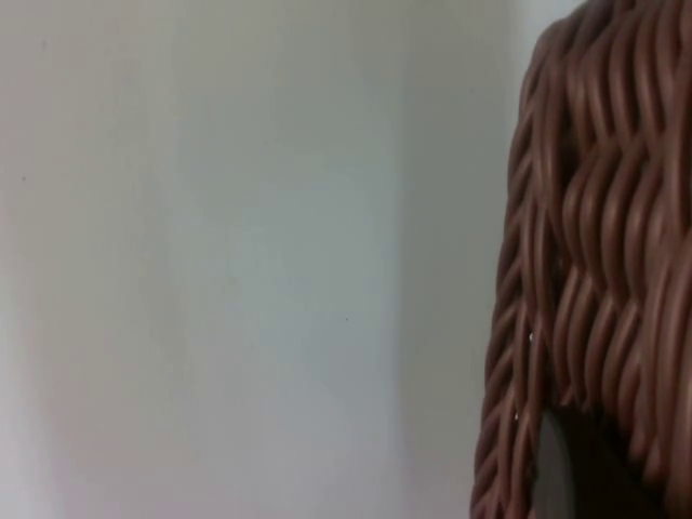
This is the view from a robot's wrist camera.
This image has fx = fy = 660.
farther target (point x=175, y=93, point x=426, y=306): Point x=426, y=306
point x=390, y=223 depth from viewpoint: 0.282 m
more distant: point x=117, y=251 or point x=588, y=495: Point x=117, y=251
point x=263, y=180 depth from viewpoint: 0.250 m
point x=393, y=447 depth: 0.308 m
